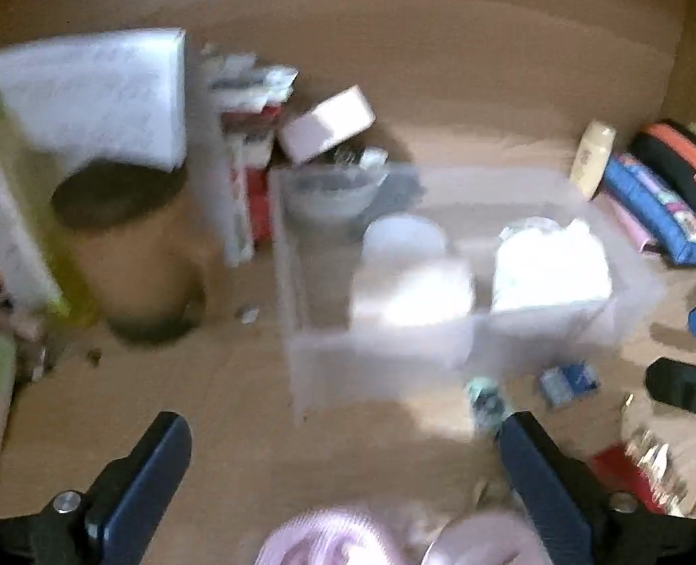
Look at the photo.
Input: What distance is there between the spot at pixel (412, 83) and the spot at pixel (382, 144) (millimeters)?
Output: It comes to 71 mm.
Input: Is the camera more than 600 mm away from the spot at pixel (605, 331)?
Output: nope
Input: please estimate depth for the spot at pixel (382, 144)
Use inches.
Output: Roughly 15.9 in.
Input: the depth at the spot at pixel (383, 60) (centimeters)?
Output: Roughly 34.6 cm.
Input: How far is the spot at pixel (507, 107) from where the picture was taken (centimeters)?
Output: About 39.8 cm from the camera.
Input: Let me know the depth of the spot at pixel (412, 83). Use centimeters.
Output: Close to 36.7 cm.
